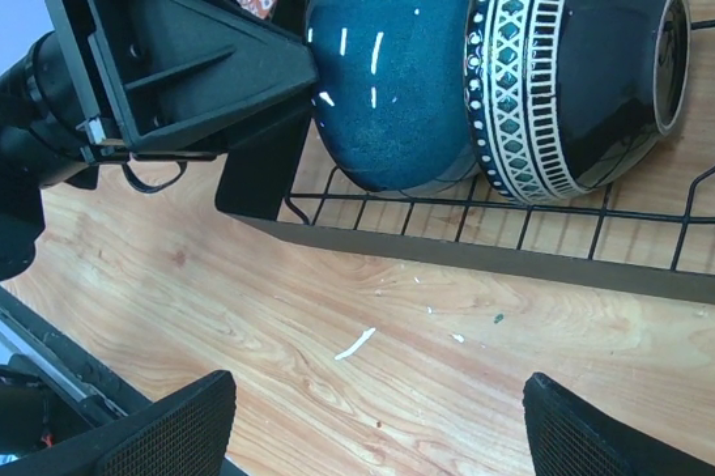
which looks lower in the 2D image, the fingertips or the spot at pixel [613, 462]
the spot at pixel [613, 462]

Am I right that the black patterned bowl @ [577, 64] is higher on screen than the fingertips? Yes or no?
yes

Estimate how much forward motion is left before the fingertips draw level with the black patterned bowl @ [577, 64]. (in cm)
10.8 centimetres

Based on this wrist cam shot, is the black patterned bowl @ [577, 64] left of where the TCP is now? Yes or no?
no

